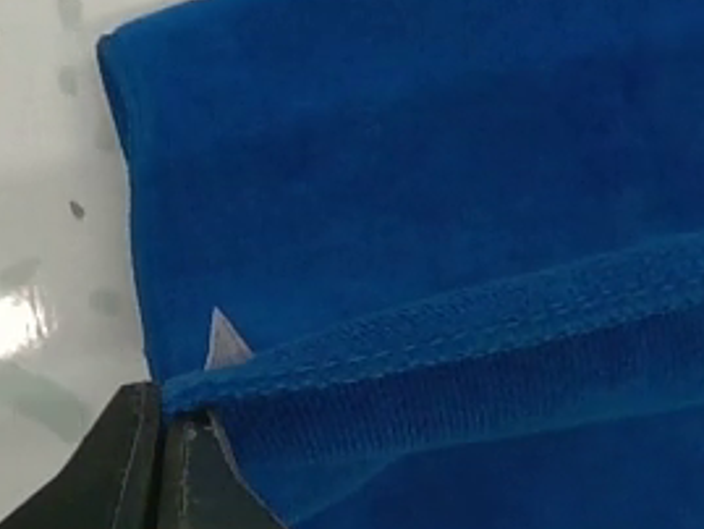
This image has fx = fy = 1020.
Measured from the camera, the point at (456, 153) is 28.1 centimeters away.
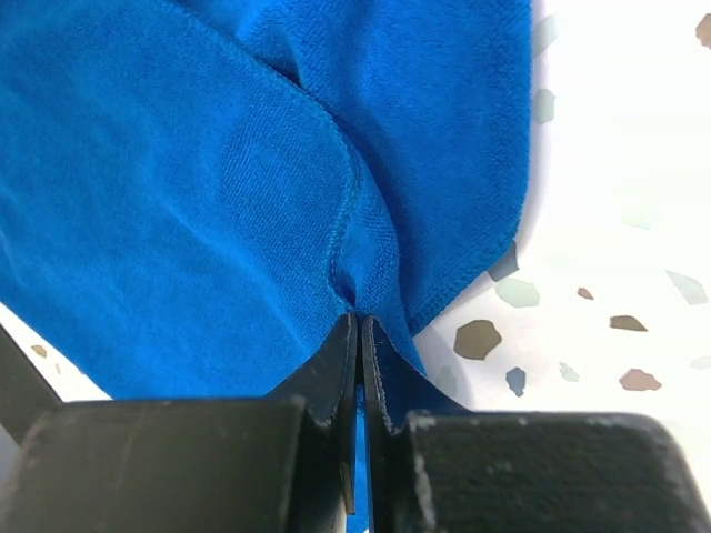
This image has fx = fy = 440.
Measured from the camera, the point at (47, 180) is 21.3 centimeters away.
